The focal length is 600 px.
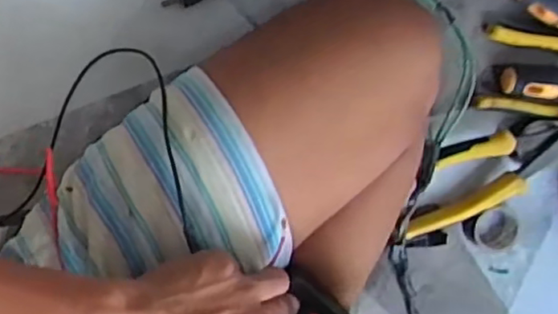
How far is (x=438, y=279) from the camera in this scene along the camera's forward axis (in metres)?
0.602

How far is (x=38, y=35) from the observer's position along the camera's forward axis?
0.458 metres

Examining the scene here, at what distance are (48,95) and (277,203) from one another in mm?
216

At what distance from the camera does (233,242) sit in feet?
1.295

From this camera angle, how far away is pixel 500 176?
0.558 metres

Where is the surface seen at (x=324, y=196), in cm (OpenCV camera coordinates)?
(2.9, 2.6, 41.9)

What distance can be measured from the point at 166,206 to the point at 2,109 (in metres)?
0.190

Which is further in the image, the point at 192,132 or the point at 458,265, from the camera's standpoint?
the point at 458,265

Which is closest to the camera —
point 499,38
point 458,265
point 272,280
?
point 272,280

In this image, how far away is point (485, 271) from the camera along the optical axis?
2.005ft

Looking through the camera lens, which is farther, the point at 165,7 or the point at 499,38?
the point at 499,38

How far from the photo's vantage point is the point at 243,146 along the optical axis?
1.249ft

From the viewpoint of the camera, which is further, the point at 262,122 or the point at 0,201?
the point at 0,201

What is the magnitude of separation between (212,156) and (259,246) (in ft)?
0.230

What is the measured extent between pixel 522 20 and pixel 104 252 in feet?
1.267

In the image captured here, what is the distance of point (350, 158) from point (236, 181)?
0.257 ft

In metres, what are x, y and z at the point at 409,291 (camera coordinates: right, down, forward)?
(0.115, 0.123, 0.586)

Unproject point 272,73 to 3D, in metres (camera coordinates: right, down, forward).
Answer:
(-0.005, -0.055, 0.400)

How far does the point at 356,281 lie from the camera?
0.473 metres

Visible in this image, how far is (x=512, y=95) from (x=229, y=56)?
0.842ft

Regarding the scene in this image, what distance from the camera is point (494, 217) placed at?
0.584 meters

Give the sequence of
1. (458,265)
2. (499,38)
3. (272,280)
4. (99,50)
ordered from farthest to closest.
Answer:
(458,265) → (499,38) → (99,50) → (272,280)

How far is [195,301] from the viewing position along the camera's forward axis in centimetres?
33.5
